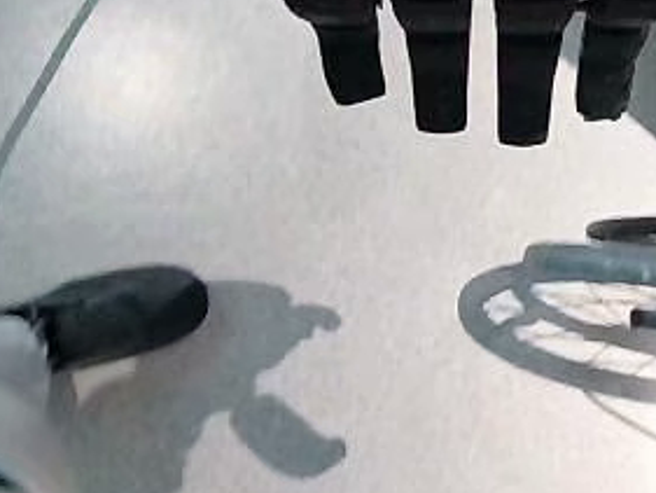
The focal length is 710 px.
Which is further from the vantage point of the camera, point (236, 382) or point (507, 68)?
point (236, 382)

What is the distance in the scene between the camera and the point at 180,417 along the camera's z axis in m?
0.648

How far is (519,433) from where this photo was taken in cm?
70.4

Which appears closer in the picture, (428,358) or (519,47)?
(519,47)

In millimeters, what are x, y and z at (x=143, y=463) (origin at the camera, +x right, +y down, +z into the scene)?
(-143, 176, 642)

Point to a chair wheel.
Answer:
(640, 265)

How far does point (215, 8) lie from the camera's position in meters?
0.657

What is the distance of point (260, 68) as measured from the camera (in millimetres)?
662

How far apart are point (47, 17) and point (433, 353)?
43.6 centimetres

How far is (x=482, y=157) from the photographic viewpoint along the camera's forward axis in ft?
2.281

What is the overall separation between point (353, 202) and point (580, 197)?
24.7 cm

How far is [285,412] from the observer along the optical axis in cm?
66.1

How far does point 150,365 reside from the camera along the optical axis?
0.645 metres

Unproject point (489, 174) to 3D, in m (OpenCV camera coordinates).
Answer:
(0.161, -0.073, 0.697)

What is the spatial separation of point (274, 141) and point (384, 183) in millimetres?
105

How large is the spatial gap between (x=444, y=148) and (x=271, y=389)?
27.4 centimetres

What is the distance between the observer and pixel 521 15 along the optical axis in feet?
0.362
